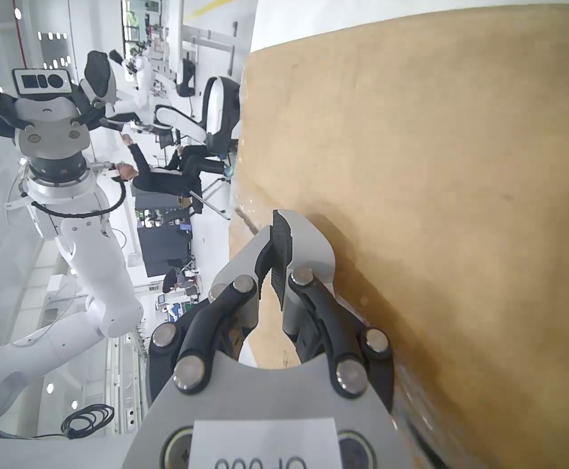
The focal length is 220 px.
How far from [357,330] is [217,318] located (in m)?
0.048

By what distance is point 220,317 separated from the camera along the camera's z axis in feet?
0.235

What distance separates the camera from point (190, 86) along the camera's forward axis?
10.283 ft

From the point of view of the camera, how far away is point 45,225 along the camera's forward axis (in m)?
0.275

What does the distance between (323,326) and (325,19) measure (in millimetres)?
383

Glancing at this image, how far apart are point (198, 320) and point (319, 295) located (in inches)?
1.65

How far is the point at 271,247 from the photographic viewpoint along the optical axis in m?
0.110

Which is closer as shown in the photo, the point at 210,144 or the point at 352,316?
the point at 352,316

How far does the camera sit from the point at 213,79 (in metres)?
1.647

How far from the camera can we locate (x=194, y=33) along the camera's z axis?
1402 millimetres

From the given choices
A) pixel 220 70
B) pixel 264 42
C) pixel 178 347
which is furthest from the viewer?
pixel 220 70

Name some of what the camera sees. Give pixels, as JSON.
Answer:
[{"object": "cardboard box", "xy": [422, 155]}]

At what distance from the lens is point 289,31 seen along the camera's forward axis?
0.338m

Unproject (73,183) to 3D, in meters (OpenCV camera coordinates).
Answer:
(-0.279, -0.067, 0.256)

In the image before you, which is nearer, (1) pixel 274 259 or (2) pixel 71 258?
(1) pixel 274 259

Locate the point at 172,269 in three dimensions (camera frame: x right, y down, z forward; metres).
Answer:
(-2.424, 0.760, 4.517)

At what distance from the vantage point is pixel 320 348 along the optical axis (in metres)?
0.072

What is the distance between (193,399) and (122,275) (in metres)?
0.473
